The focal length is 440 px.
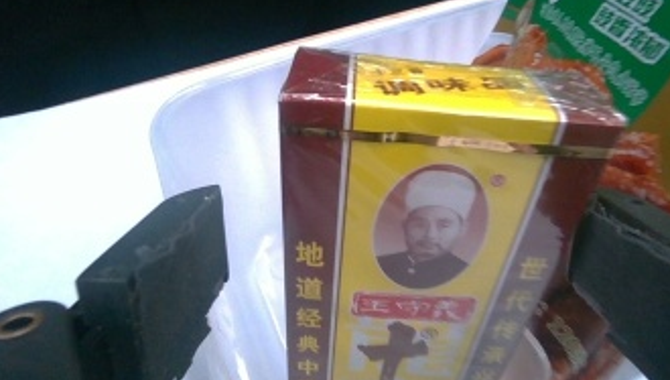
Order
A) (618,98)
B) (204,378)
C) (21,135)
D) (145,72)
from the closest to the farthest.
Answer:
(618,98) < (204,378) < (21,135) < (145,72)

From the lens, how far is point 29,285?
22.5 centimetres

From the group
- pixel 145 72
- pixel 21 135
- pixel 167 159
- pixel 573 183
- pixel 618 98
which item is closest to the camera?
pixel 573 183

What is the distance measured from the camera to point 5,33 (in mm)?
923

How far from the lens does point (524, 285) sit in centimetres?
9.0

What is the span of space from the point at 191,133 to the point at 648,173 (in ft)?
0.480

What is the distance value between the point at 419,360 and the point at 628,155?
7.6 cm

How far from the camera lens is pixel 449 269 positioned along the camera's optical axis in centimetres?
9.3

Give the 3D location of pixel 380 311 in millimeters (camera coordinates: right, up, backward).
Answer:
(11, -28, -102)

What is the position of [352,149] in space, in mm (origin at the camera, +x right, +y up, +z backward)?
(3, 7, -77)

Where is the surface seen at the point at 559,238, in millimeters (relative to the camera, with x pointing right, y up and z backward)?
(40, -9, -75)

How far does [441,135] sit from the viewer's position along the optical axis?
7.4 centimetres

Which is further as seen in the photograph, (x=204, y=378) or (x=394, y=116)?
(x=204, y=378)

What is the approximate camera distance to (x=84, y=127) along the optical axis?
312 mm

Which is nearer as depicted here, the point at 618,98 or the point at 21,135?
the point at 618,98

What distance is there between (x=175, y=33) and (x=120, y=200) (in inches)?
37.67

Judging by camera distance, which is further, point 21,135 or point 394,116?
point 21,135

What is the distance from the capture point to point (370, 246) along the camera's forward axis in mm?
90

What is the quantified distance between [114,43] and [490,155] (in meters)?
1.157

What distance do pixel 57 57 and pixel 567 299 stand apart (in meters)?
1.157

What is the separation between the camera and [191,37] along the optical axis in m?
1.121

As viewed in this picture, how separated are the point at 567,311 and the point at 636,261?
2.83 inches

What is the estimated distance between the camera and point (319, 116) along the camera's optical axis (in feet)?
0.243
